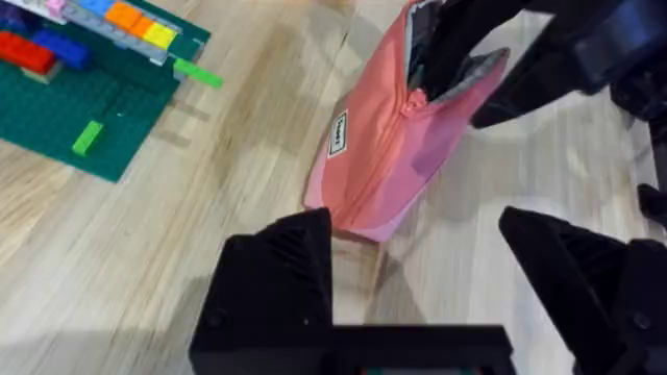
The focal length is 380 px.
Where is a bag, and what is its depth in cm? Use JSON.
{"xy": [397, 131], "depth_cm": 24.9}
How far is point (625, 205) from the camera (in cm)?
45.4
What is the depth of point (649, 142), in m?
0.527
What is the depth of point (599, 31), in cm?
18.0
